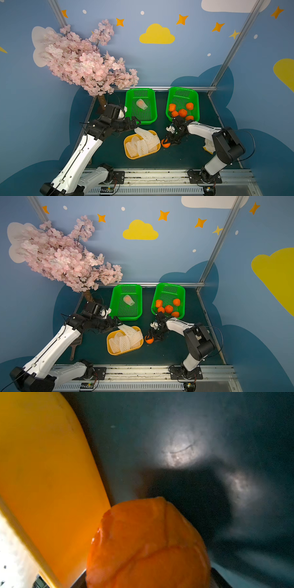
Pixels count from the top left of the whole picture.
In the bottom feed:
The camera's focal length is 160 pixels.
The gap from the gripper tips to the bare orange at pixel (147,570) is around 3.0 cm.
